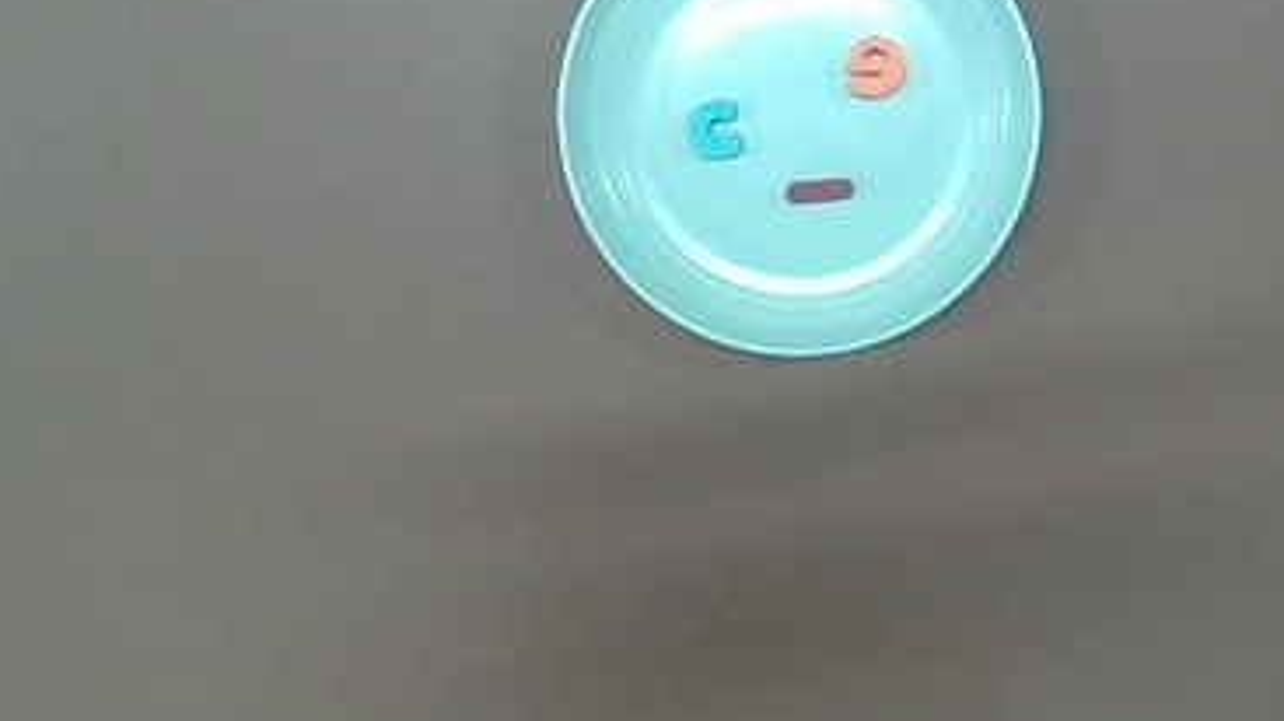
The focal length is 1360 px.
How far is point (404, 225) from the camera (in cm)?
58.9
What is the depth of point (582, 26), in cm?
55.3
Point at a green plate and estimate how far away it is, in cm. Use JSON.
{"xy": [802, 71], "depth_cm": 57.2}
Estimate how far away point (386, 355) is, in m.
0.597
